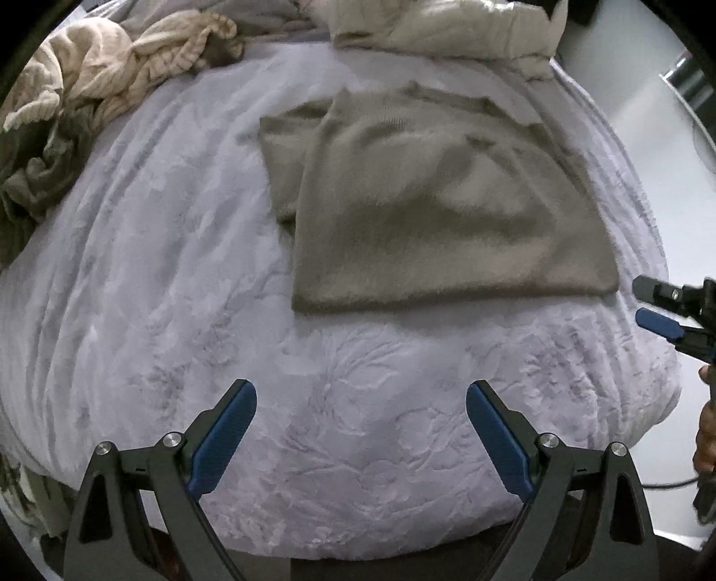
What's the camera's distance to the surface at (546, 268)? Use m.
The surface at (546, 268) sits about 0.269m away.
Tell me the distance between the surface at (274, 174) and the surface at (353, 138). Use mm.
I'd say 97mm.
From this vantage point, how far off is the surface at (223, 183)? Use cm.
Close to 25.5cm.
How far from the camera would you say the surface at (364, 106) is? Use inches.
That's 11.1in.
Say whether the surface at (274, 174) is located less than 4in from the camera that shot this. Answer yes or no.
no
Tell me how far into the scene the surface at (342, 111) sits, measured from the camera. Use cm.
The depth is 27.8cm.
